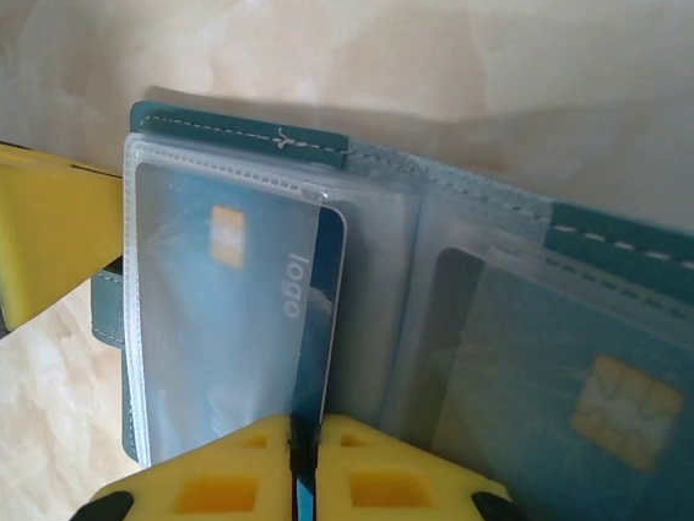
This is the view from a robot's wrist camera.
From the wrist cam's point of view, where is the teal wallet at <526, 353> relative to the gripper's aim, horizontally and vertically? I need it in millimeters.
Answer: 32 mm to the right, 29 mm up
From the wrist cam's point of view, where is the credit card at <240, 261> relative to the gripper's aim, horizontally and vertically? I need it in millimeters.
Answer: 12 mm to the left, 31 mm up
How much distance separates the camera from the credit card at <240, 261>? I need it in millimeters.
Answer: roughly 94 mm
